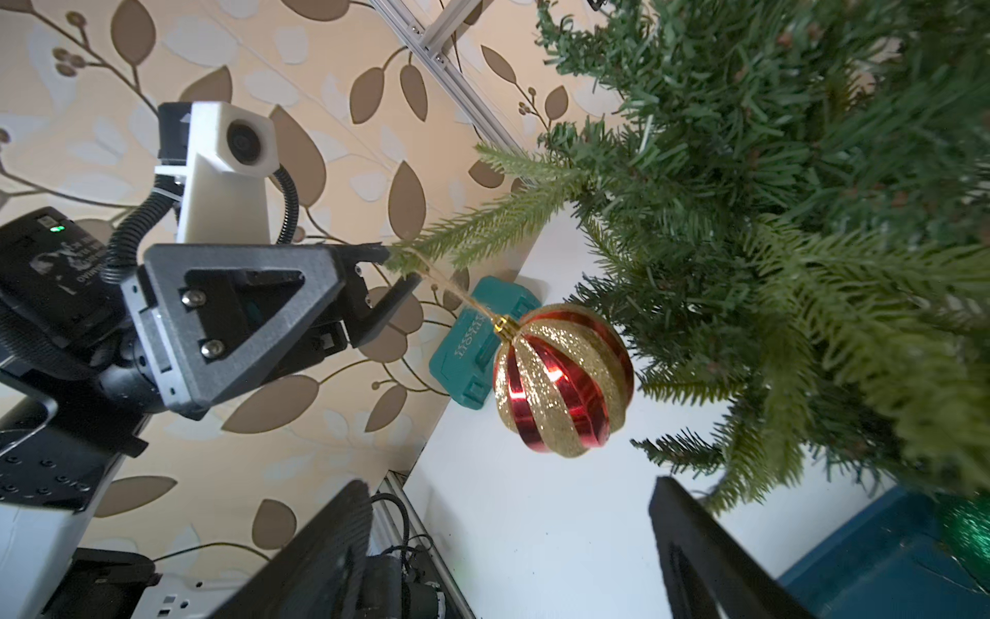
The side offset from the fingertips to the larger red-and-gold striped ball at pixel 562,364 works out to 28 mm to the right.
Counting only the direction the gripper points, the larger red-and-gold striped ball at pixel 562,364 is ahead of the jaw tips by 76 mm.
